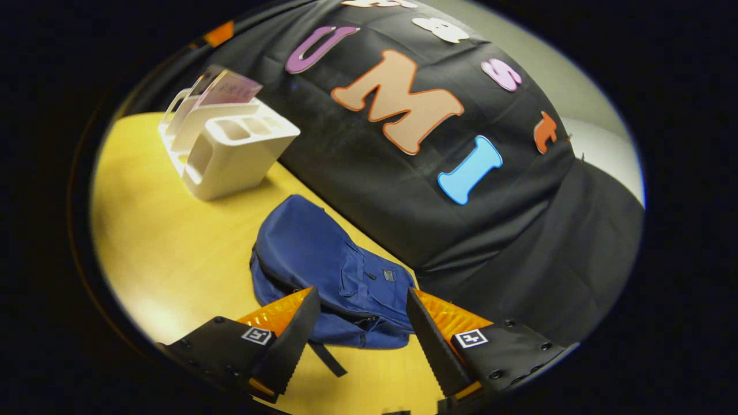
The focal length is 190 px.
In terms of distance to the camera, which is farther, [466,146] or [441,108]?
[466,146]

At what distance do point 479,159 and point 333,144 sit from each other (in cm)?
51.6

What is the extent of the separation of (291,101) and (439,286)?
41.79 inches

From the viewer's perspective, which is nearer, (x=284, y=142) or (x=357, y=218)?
(x=284, y=142)

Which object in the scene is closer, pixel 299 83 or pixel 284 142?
pixel 284 142

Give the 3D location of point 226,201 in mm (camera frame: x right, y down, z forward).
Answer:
(-291, -26, 289)

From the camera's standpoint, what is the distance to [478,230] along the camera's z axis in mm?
668

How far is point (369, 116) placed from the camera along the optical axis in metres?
0.49

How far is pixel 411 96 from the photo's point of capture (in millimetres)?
451

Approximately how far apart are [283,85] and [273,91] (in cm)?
4.5

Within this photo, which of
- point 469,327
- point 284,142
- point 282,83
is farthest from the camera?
point 282,83

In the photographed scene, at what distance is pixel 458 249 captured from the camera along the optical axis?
0.70m

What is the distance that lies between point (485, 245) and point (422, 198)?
39.2 centimetres

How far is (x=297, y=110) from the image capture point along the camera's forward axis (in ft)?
1.57

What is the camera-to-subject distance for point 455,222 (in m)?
0.65

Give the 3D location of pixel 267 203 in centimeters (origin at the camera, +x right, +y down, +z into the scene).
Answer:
(-24.1, -2.6, 38.7)

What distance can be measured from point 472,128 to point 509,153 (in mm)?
215

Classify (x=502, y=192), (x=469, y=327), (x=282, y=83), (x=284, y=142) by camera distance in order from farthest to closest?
(x=502, y=192), (x=282, y=83), (x=284, y=142), (x=469, y=327)

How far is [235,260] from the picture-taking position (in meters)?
0.24

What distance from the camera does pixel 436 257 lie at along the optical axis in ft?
2.37

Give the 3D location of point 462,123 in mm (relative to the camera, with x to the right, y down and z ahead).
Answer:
(316, -347, 503)

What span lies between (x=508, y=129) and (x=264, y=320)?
0.87 meters

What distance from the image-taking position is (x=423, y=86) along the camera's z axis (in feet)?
1.44
